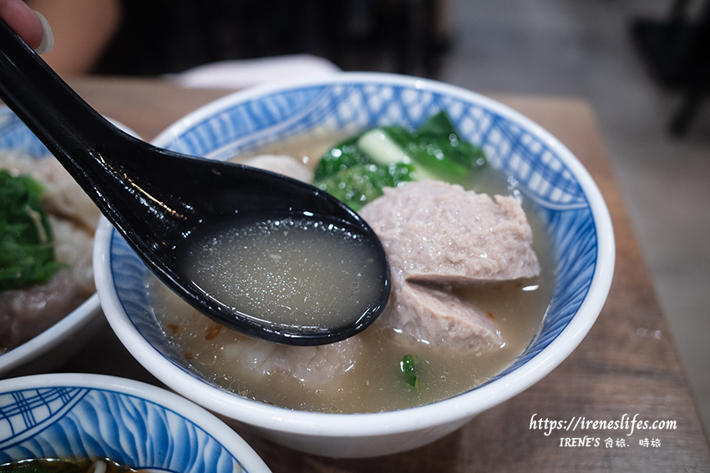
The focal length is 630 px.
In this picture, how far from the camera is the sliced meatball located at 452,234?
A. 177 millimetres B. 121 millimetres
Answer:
A
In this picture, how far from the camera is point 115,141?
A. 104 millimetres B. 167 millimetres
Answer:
B
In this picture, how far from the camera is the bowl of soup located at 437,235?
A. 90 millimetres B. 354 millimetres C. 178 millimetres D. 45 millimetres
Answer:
C
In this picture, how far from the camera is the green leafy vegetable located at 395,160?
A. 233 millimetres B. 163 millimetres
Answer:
A
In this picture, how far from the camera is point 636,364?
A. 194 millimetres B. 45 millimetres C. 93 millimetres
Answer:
A
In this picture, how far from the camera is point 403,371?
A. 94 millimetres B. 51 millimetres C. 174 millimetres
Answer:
C
